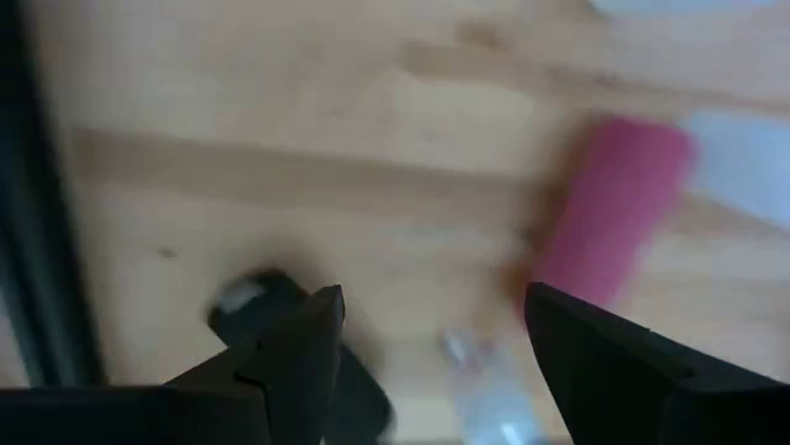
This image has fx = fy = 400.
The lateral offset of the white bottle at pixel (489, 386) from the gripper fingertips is 5 cm right.
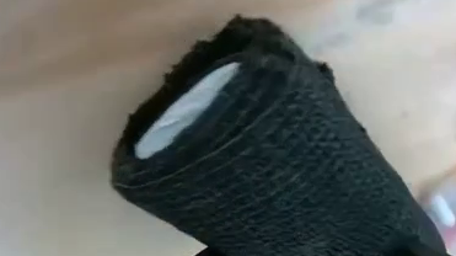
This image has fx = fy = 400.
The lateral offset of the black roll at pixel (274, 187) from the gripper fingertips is 1 cm left.
